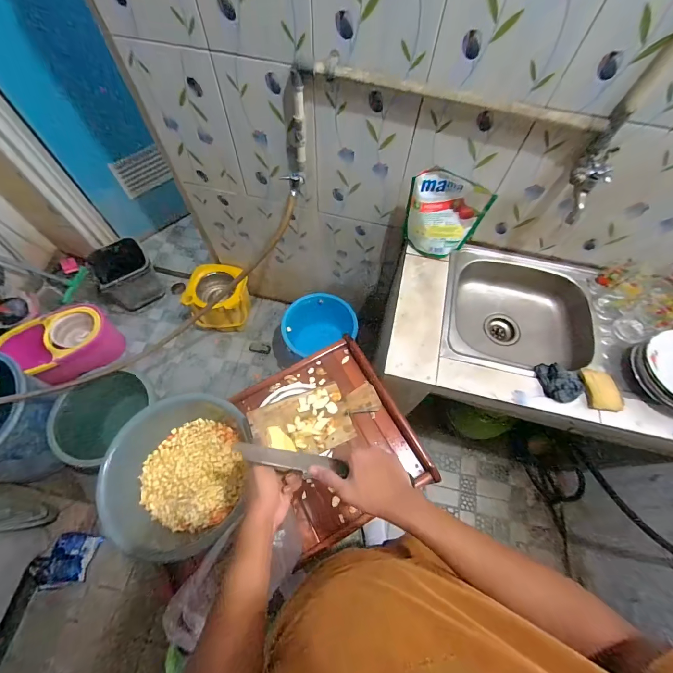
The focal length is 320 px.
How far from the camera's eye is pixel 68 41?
1182 millimetres

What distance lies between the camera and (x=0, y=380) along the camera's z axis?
1094mm

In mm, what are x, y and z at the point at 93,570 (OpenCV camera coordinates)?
(-862, 833, 1147)

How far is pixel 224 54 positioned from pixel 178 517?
102.5 cm

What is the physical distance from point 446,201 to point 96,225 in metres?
1.672

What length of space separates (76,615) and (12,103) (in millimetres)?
1784

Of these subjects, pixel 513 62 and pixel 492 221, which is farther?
pixel 492 221

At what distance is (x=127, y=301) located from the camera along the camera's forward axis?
162.6 cm

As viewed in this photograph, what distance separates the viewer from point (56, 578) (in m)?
1.093

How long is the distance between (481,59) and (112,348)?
170.2 centimetres

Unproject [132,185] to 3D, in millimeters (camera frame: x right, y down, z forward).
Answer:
(-1015, -752, 1606)

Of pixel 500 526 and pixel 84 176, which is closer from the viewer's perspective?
pixel 500 526

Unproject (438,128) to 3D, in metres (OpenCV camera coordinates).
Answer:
(0.234, -0.479, 0.743)

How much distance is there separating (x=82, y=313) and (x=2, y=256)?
42.2 centimetres

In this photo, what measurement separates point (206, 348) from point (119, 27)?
1127mm

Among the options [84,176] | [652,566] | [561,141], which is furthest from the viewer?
[84,176]

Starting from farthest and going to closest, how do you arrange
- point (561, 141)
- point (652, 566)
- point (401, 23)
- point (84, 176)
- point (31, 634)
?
point (84, 176) → point (31, 634) → point (652, 566) → point (561, 141) → point (401, 23)

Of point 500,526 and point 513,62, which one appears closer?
point 513,62

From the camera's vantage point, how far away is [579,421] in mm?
796

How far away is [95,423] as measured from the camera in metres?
1.198

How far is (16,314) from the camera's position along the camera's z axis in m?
1.471

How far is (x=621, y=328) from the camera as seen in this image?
2.884 feet

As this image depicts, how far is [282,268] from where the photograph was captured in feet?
4.778
